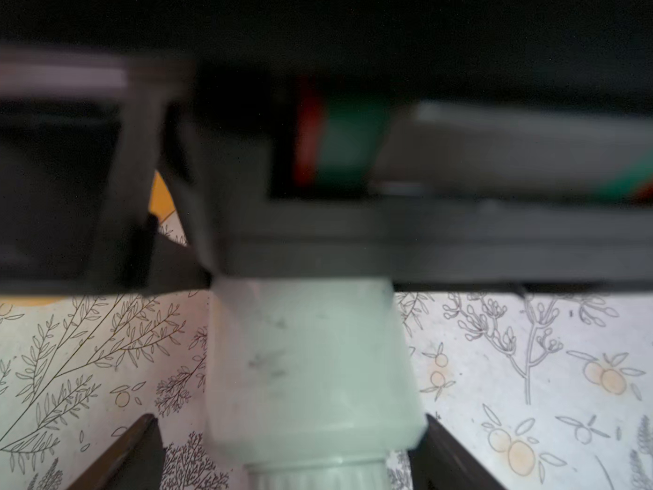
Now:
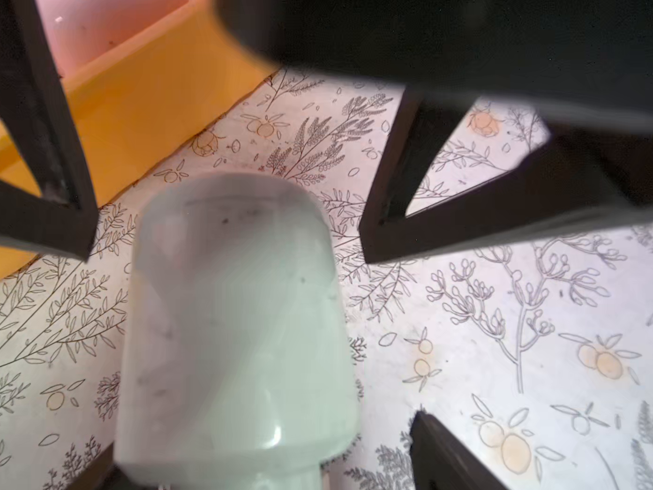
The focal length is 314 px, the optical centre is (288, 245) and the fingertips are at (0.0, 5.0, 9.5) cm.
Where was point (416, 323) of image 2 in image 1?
[433, 338]
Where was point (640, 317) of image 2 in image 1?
[646, 337]
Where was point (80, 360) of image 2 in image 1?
[141, 365]
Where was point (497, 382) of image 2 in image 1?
[507, 394]
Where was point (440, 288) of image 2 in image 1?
[456, 306]
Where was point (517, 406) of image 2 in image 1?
[524, 416]
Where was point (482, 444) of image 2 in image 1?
[491, 449]
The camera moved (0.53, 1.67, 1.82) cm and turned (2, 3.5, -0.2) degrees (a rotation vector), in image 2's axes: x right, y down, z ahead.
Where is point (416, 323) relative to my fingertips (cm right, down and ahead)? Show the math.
In image 1: (433, 338)
Lens distortion: small
With the camera's turn undone = (433, 338) rotated by (-2, -3.5, 0.2) degrees = (411, 348)
Parallax in y = 348 - 323 = 25 px
Pixels from centre = 348 - 245 = 103 px
Depth = (focal length * move down - pixels from centre * move ahead) / parallax = (314 * 1.67 - 103 * 1.82) / 25 = (524.38 - 187.46) / 25 = 336.92 / 25 = 13.5 cm
Right of the camera: about 5.5 cm
Down from the camera: about 3.2 cm
From the fingertips = (right, down, depth) - fingertips = (5.5, 3.2, 13.5) - (0.0, 5.0, 9.5) = (5.5, -1.8, 4.0) cm
Is that point where the fingertips would close? no
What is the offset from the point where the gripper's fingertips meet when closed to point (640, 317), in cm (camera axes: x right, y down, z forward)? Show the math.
In image 1: (646, 337)
Lens distortion: small
With the camera's turn undone = (646, 337) rotated by (-2, -3.5, 0.2) degrees = (608, 344)
Parallax in x = 608 - 640 = -32 px
Pixels from centre = 608 - 288 = 320 px
Depth = (focal length * move right - pixels from centre * move ahead) / parallax = (314 * 0.53 - 320 * 1.82) / (-32) = (166.42 - 582.4) / (-32) = -415.98 / (-32) = 13.0 cm
Right of the camera: about 14.7 cm
Down from the camera: about 2.8 cm
From the fingertips = (right, down, depth) - fingertips = (14.7, 2.8, 13.0) - (0.0, 5.0, 9.5) = (14.7, -2.2, 3.5) cm
Is that point where the fingertips would close? no
